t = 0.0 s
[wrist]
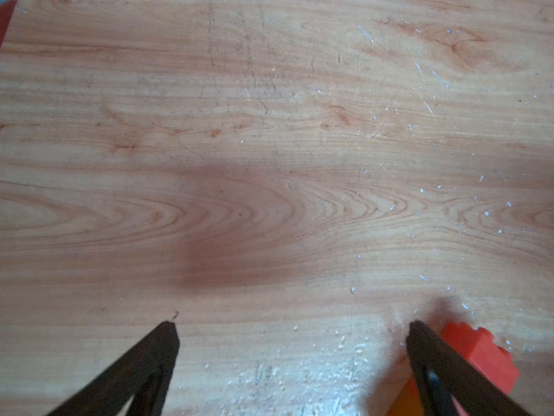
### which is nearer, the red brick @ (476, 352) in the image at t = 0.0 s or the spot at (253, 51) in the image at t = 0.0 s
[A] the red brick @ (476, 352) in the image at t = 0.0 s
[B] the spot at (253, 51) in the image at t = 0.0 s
A

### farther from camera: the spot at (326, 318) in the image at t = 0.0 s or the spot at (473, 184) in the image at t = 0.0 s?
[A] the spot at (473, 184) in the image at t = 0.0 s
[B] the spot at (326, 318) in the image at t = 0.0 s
A

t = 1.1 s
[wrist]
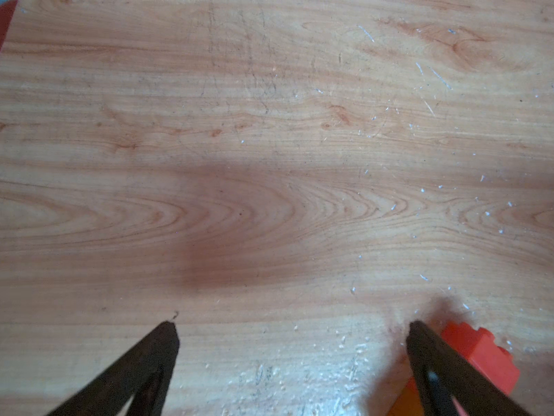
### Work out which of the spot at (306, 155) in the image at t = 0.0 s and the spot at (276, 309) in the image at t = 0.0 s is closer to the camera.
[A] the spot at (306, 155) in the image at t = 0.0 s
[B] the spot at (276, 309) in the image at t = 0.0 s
B

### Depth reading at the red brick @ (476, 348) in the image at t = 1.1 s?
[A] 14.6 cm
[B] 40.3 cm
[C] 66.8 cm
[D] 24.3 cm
A

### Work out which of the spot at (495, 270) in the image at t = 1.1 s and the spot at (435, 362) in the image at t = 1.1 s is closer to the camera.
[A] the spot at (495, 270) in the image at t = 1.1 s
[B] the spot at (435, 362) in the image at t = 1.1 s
B

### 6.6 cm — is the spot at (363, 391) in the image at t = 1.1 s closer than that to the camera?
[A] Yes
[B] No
B

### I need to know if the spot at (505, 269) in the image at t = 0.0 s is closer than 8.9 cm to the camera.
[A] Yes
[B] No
B

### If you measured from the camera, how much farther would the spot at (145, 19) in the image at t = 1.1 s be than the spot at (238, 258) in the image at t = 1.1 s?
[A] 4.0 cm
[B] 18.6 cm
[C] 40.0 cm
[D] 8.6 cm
A

